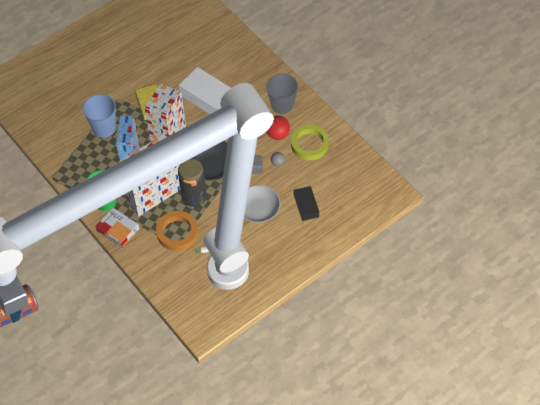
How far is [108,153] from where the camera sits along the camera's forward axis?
127.53 inches

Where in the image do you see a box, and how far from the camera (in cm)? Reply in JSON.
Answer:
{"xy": [164, 112], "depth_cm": 310.6}

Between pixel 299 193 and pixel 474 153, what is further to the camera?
pixel 474 153

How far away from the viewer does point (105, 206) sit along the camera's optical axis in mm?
3109

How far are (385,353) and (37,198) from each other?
1.359 metres

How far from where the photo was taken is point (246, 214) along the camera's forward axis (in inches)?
122.77

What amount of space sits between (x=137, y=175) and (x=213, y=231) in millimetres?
523

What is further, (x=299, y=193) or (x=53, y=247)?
(x=53, y=247)

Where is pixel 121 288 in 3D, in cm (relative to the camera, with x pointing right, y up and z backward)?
(-50.5, -29.5, -396.2)

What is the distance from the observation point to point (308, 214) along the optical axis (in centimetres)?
309.3

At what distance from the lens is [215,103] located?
3.263m

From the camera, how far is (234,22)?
3.486 meters

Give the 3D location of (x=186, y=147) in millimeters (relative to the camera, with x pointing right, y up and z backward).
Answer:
(-175, 116, -2443)

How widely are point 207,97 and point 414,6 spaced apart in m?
1.612

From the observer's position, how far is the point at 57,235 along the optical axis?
4077 millimetres

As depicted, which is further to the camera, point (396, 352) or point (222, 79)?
point (396, 352)

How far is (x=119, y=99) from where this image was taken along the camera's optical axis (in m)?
3.337

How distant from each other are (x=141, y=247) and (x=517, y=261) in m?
1.510
